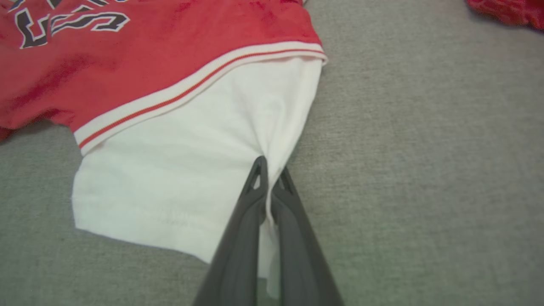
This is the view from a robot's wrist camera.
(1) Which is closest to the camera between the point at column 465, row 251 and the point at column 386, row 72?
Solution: point at column 465, row 251
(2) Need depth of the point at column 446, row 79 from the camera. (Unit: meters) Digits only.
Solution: 0.121
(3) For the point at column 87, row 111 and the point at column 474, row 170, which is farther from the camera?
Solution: point at column 87, row 111
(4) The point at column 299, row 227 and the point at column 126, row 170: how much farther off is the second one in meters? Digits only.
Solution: 0.047
